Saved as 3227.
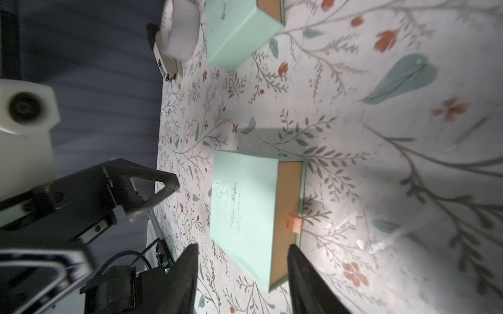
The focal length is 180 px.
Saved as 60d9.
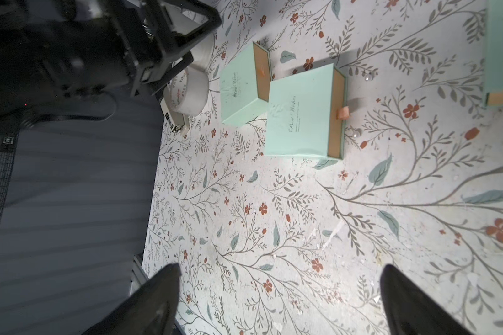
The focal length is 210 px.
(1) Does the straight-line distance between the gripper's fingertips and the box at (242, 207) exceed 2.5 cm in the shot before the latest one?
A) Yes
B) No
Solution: A
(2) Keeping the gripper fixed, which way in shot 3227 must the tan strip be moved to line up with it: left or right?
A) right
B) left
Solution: B
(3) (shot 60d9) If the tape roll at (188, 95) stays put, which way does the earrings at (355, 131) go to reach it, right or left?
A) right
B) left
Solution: B
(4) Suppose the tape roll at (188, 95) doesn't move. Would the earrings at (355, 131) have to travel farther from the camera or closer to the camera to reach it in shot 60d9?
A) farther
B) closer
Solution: A
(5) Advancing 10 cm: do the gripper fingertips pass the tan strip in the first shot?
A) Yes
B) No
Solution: A
